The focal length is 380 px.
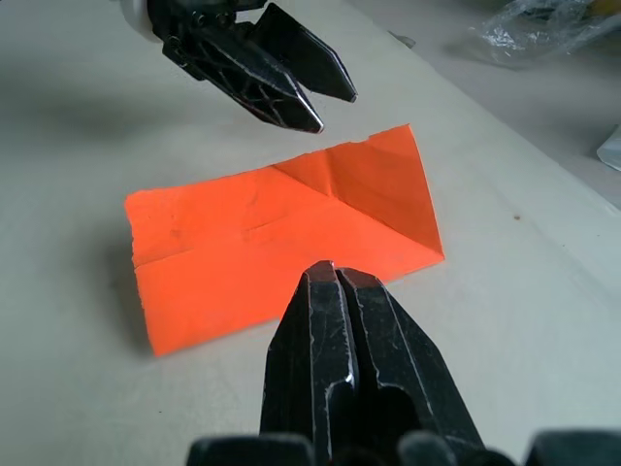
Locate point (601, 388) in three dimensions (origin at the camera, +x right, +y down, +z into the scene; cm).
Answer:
(12.3, 6.7, 15.9)

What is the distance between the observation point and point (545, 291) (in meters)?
0.191

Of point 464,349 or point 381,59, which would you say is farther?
point 381,59

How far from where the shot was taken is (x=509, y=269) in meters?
0.199

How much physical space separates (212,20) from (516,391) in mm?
218

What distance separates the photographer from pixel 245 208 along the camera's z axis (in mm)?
189

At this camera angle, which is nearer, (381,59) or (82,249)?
(82,249)

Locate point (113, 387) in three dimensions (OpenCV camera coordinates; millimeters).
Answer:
(-79, 62, 149)

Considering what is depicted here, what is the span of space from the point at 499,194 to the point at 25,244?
0.880 ft

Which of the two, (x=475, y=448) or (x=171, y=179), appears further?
(x=171, y=179)

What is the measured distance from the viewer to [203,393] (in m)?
0.149

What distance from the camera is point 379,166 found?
0.651ft

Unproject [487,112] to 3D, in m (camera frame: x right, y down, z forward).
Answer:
(0.136, -0.092, 0.291)

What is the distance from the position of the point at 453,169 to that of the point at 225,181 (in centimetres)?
14.7

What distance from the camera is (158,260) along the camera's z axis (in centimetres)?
17.5

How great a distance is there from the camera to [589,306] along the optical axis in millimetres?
186

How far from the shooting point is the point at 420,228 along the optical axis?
0.200 meters

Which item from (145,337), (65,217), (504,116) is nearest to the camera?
(145,337)

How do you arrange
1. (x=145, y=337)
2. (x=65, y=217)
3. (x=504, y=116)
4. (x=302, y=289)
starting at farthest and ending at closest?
(x=504, y=116) > (x=65, y=217) > (x=145, y=337) > (x=302, y=289)

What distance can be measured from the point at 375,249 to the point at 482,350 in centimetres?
6.8

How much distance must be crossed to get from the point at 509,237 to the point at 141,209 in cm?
19.5

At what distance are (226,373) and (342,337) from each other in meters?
0.105

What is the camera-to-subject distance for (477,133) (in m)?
0.273
